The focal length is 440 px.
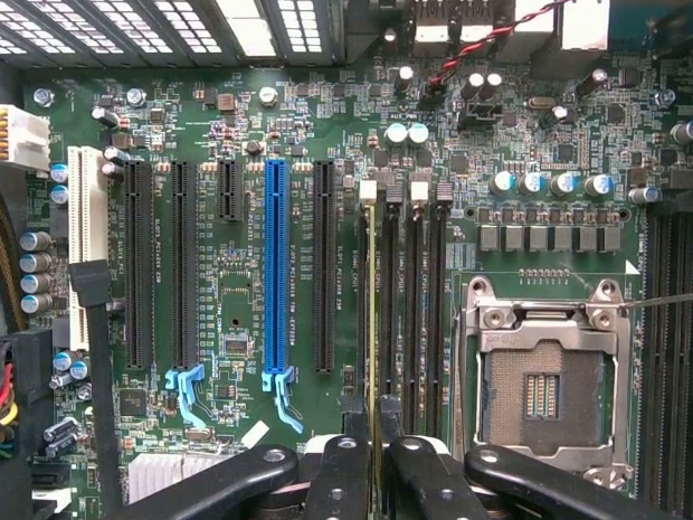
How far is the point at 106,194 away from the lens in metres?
0.193

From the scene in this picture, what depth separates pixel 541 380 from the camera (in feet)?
0.623

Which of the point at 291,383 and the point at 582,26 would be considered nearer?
the point at 582,26

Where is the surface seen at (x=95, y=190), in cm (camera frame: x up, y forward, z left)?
(2.9, 18.6, 10.7)

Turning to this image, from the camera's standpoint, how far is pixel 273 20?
15.4 cm

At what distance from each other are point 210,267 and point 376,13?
12.6 centimetres

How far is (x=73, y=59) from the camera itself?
0.186 m

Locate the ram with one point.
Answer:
(372, 327)

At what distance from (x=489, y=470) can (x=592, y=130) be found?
0.527ft

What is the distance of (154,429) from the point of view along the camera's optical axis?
19.8 cm

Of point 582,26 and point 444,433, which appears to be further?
point 444,433

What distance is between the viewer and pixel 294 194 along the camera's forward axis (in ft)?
0.635

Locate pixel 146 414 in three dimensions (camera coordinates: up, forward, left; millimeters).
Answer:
(-70, 198, 91)

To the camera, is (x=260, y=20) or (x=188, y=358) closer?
(x=260, y=20)

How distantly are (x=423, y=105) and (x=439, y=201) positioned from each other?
0.046 m

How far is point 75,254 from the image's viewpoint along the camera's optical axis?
0.596 ft

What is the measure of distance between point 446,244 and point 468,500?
12.6 centimetres

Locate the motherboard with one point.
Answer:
(236, 327)

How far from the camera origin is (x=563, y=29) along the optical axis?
16.1cm

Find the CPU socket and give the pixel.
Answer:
(544, 381)
